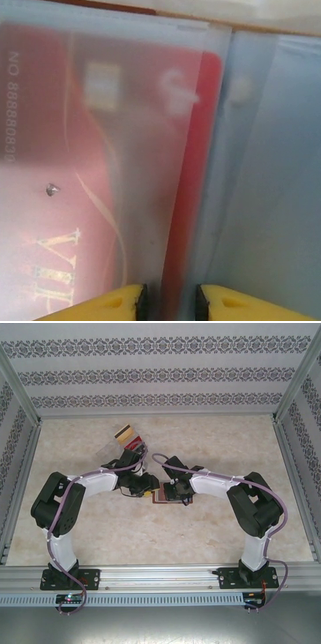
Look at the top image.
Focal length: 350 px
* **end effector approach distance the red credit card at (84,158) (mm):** 9
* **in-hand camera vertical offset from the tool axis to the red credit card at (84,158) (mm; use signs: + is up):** 38
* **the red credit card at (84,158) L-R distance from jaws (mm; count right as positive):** -22
